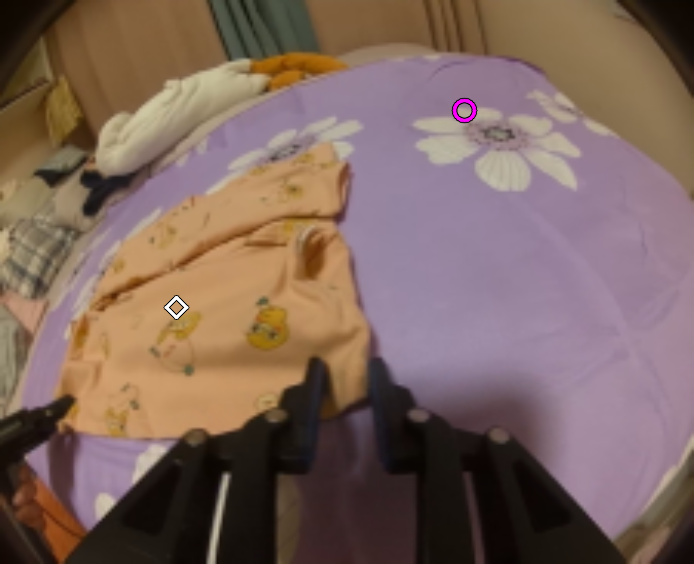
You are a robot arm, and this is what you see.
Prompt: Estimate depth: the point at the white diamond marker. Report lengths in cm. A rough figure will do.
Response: 16 cm

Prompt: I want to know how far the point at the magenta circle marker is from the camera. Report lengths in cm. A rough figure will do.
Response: 32 cm

